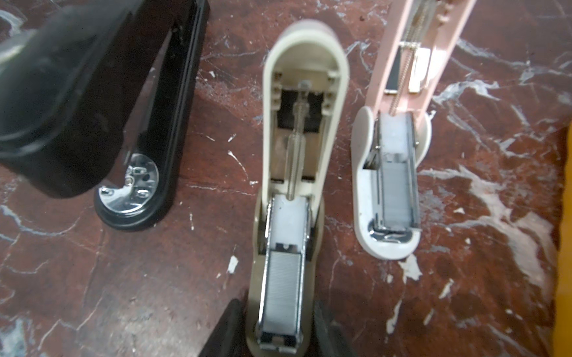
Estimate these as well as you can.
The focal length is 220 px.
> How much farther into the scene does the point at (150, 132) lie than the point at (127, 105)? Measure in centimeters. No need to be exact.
3 cm
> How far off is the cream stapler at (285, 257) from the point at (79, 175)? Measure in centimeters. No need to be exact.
7 cm
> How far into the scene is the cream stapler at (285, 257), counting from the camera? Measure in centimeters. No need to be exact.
9 cm
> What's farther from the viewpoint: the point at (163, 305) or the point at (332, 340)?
the point at (163, 305)
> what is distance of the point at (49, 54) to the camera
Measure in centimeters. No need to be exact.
6 cm
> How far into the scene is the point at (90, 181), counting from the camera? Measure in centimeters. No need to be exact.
7 cm
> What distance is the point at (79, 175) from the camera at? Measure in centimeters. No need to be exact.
7 cm
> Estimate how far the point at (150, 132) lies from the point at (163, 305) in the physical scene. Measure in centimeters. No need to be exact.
8 cm
